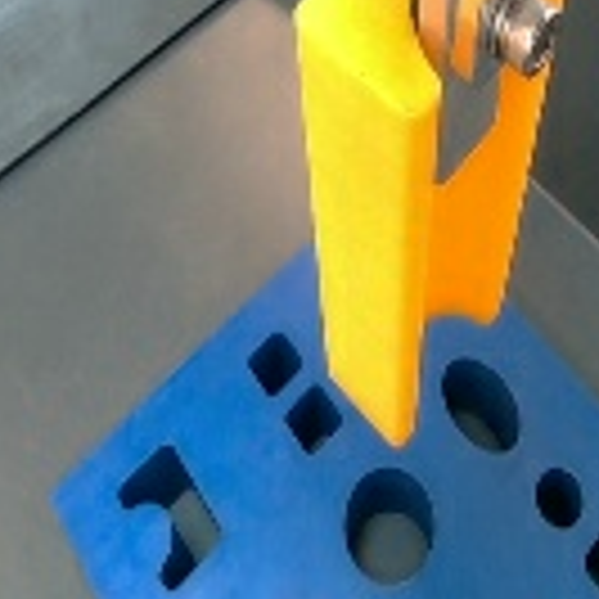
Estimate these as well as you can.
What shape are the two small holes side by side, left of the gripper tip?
They are roughly square, appearing as diamonds from this angle.
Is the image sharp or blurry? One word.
Blurry
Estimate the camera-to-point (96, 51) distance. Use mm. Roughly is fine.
About 533 millimeters
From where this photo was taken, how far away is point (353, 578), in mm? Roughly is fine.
About 330 millimeters
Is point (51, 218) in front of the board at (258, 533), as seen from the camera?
No
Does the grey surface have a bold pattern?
No, the grey surface looks plain, with no bold pattern.
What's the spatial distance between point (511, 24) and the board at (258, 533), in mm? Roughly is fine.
About 269 millimeters
